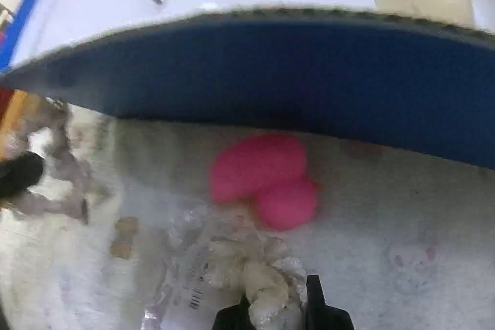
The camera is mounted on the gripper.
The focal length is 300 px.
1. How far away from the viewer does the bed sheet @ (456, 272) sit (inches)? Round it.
roughly 5 in
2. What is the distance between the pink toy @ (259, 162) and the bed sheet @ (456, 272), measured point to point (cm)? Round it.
roughly 11 cm
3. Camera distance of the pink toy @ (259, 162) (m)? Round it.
roughly 0.13 m
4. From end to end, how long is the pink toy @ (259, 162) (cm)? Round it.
roughly 5 cm
